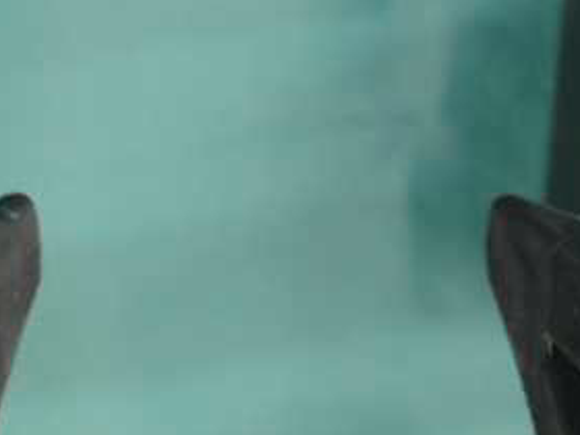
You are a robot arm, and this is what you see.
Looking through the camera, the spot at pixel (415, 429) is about 47.0 cm away.
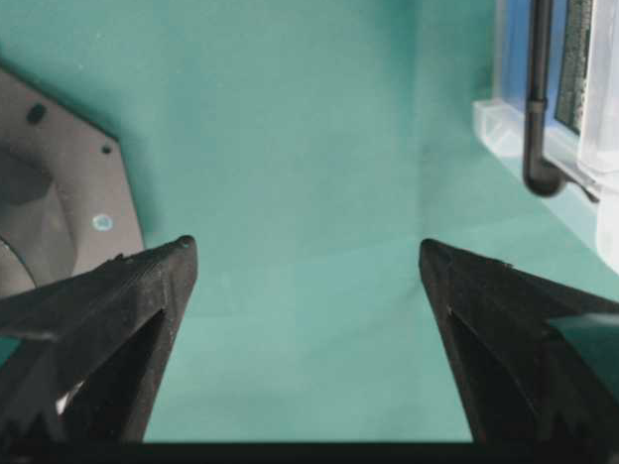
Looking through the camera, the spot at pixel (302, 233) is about 41.9 cm away.
